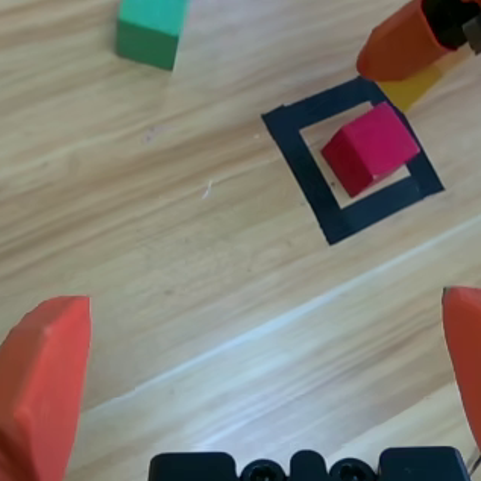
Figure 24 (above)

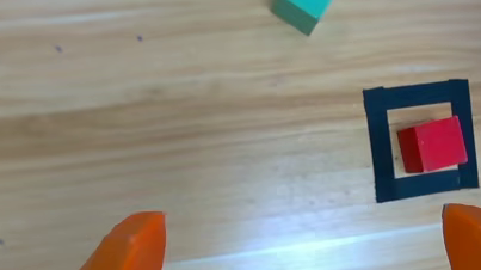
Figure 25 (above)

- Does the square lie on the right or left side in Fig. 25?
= right
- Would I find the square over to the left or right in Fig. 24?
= right
